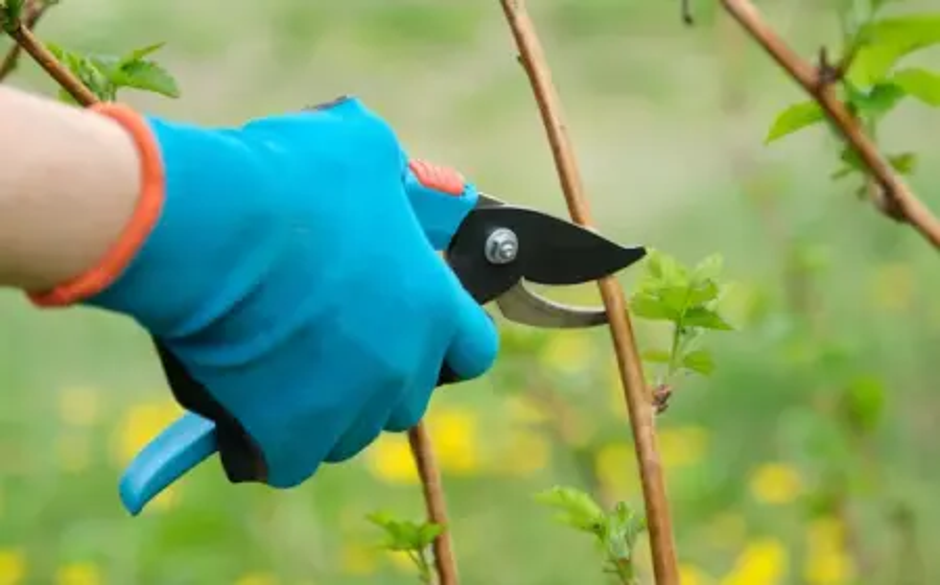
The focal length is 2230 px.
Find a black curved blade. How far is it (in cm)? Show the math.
Location: (537, 251)
Edges: (452, 245), (644, 255)
Span in pixels = √((644 - 452)² + (255 - 245)²) = 192 px
Real span ≈ 7.6 cm
Distance from the camera = focal length · real span / span in pixels = 2230 · 7.6 / 192 = 88.3 cm
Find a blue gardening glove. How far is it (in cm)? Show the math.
Location: (295, 283)
Edges: (120, 107), (412, 425)
Span in pixels = √((412 - 120)² + (425 - 107)²) = 432 px
Real span ≈ 15.1 cm
Distance from the camera = focal length · real span / span in pixels = 2230 · 15.1 / 432 = 77.9 cm
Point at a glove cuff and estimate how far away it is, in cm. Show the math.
Location: (134, 222)
Edges: (78, 301), (151, 132)
Span in pixels = √((151 - 78)² + (301 - 132)²) = 184 px
Real span ≈ 6.0 cm
Distance from the camera = focal length · real span / span in pixels = 2230 · 6.0 / 184 = 72.7 cm
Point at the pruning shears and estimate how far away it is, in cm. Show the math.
Location: (479, 266)
Edges: (120, 487), (575, 224)
Span in pixels = √((575 - 120)² + (487 - 224)²) = 526 px
Real span ≈ 20.6 cm
Distance from the camera = focal length · real span / span in pixels = 2230 · 20.6 / 526 = 87.3 cm
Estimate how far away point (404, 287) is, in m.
0.80
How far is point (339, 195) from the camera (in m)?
0.79
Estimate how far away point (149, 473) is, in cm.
82.0
